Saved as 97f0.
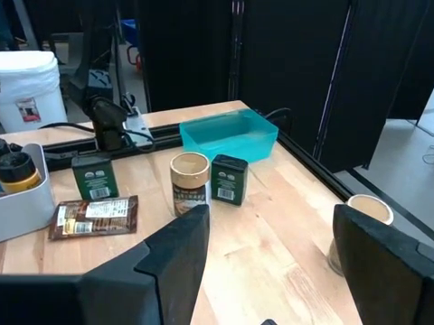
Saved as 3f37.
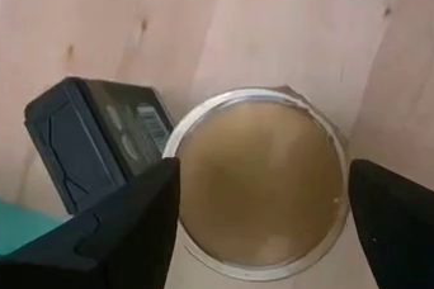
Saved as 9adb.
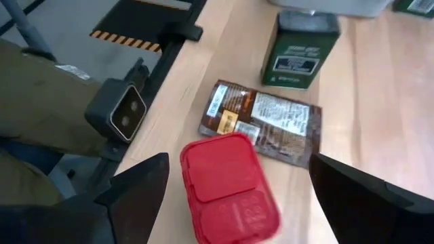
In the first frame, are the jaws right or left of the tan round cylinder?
left
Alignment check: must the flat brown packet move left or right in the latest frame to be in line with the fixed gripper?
left
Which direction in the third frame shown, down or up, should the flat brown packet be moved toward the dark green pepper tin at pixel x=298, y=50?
up
